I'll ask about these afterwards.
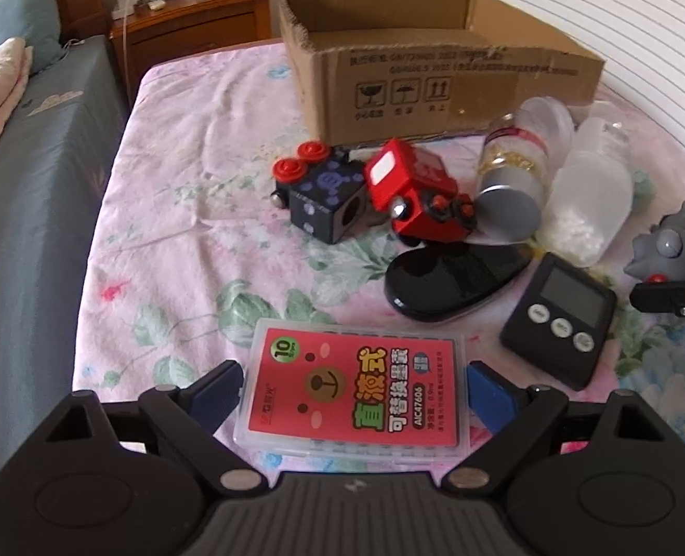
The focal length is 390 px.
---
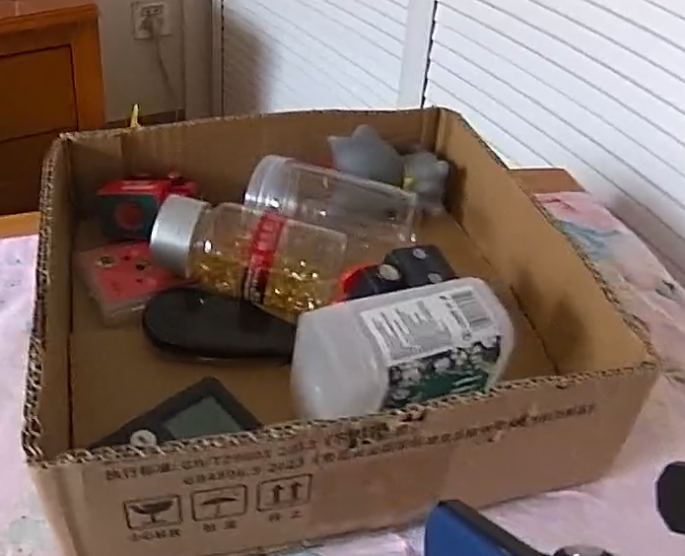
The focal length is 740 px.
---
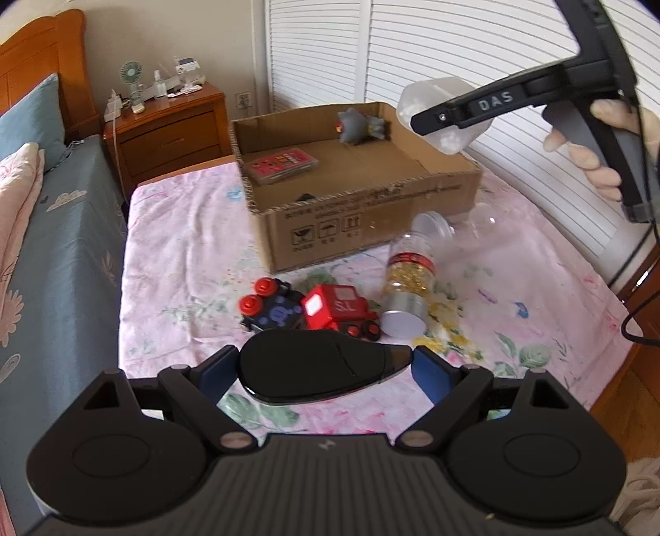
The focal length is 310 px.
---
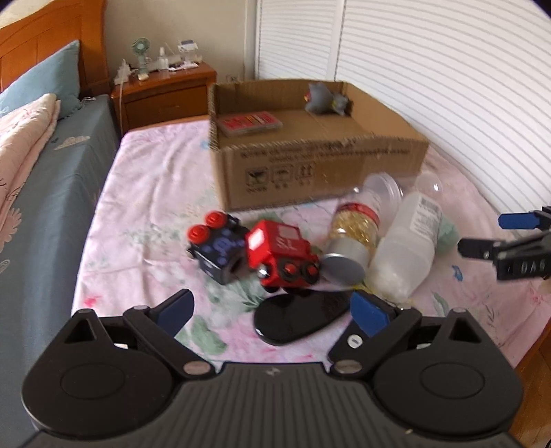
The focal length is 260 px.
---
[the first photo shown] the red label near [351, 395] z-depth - 135 mm
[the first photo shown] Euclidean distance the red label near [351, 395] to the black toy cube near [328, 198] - 101 mm
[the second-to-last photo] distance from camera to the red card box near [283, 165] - 378 mm
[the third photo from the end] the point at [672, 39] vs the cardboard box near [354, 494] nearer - the cardboard box near [354, 494]
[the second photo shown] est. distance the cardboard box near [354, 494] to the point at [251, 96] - 1272 mm
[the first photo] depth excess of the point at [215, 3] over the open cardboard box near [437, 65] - 620 mm
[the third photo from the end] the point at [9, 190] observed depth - 1145 mm
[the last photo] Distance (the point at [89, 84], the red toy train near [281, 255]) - 1289 mm
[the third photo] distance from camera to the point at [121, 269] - 679 mm
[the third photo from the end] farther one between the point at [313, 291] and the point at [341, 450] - the point at [313, 291]
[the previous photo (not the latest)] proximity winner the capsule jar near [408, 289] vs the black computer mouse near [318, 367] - the black computer mouse
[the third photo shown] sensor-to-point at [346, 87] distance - 858 mm
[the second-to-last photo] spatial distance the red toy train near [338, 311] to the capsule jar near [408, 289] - 60 mm
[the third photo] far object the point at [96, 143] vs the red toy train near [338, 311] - the point at [96, 143]
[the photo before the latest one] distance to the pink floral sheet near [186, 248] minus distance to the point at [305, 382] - 188 mm
